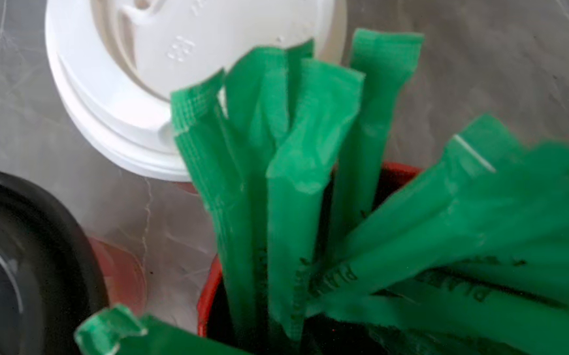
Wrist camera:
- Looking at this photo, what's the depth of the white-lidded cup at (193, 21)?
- Approx. 12 cm.
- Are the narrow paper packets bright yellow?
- No, they're green.
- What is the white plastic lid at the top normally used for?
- It covers a takeaway cup to help keep the drink from spilling.
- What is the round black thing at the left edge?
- It looks like a black cup lid.
